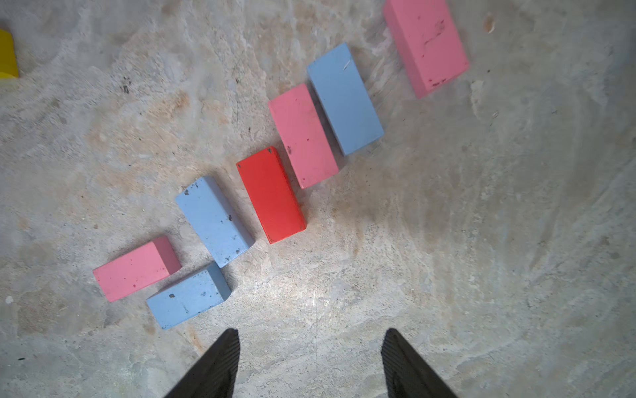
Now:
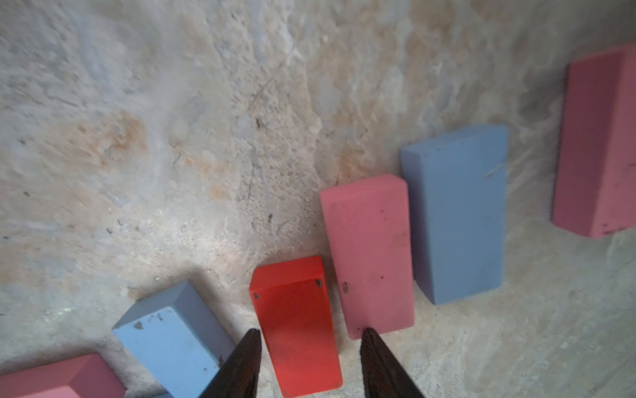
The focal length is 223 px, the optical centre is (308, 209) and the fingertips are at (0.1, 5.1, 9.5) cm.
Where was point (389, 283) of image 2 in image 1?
[313, 142]
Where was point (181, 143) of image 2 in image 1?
[204, 99]
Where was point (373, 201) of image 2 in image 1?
[291, 95]
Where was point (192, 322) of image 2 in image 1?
[214, 189]
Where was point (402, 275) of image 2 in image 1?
[319, 136]
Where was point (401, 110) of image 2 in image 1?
[303, 57]
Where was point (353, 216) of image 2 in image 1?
[283, 106]
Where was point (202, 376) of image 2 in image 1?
[221, 227]
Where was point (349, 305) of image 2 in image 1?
[294, 161]
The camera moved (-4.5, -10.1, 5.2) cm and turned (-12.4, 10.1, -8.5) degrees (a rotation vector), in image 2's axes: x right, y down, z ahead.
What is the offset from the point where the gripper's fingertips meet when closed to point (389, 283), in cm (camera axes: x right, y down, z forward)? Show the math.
In image 1: (313, 142)
Lens distortion: small
Without the rotation = (313, 142) rotated by (12.4, -10.1, 8.5) degrees = (287, 83)
Shift in y = 83 - 283 = -200 px
Pixels from centre = 83 - 209 = -126 px
Depth = (focal length * move down - pixels from centre * move ahead) / shift = (223 * (-10.1) - (-126) * 5.2) / (-200) = (-2252.3 - (-655.2)) / (-200) = -1597.1 / (-200) = 8.0 cm
Right of the camera ~ 2.9 cm
Down from the camera ~ 2.5 cm
From the fingertips = (right, down, depth) - fingertips = (2.9, 2.5, 8.0) - (0.1, 5.1, 9.5) = (2.8, -2.6, -1.5) cm
Would the fingertips close on that exact spot? no
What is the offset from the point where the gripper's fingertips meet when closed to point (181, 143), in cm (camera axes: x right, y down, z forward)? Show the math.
In image 1: (204, 99)
Lens distortion: small, but non-square pixels can throw off triangulation
Depth by eye ~ 7.9 cm
Right of the camera = (x - centre x) * depth / focal length = (181 - 308) * 7.9 / 223 = -4.5 cm
Down from the camera = (y - centre y) * depth / focal length = (143 - 209) * 7.9 / 223 = -2.3 cm
From the fingertips = (right, down, depth) - fingertips = (-4.5, -2.3, 7.9) - (0.1, 5.1, 9.5) = (-4.6, -7.4, -1.6) cm
Would the fingertips close on that exact spot? no
